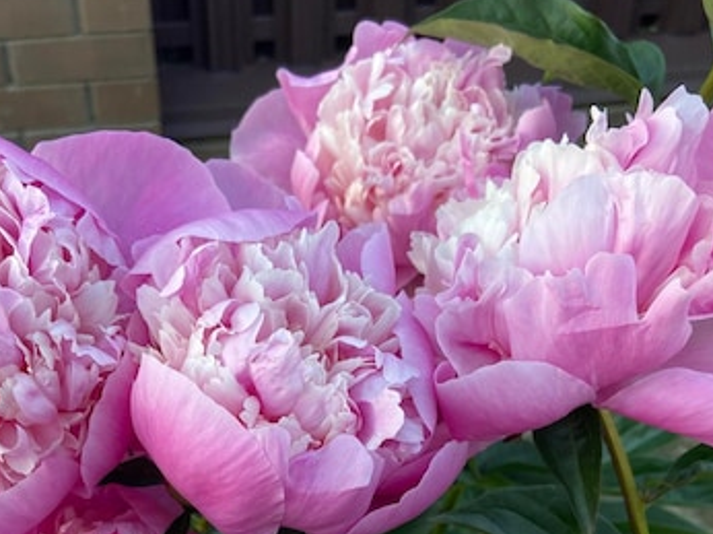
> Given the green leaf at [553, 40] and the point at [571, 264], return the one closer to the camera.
The point at [571, 264]
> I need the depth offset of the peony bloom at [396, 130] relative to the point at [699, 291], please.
Approx. 12.4 centimeters
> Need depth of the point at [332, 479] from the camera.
Approx. 52.6 centimeters
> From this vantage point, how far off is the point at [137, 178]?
Approx. 58.3 centimeters
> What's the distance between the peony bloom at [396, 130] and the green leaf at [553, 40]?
Approx. 8.0 centimeters
